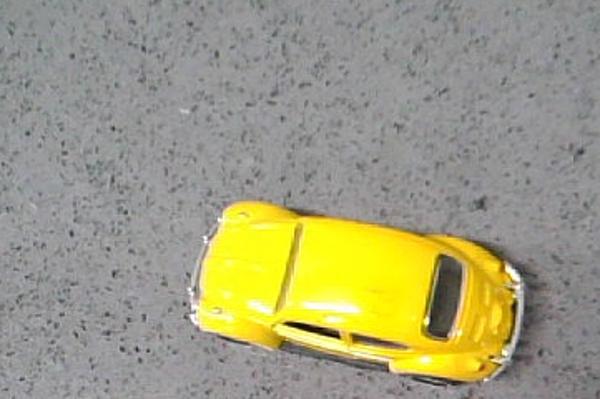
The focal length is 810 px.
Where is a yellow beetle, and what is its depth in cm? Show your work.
Pixel: (424, 308)
Edge pixels: (199, 260), (518, 324)
Apparent size = sqrt((518 - 199)^2 + (324 - 260)^2) = 325 px
Actual size ≈ 10.9 cm
Distance from the camera = focal length * actual size / apparent size = 810 * 10.9 / 325 = 27.2 cm
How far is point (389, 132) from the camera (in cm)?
30.0
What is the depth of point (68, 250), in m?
0.308
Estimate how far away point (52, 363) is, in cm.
29.8
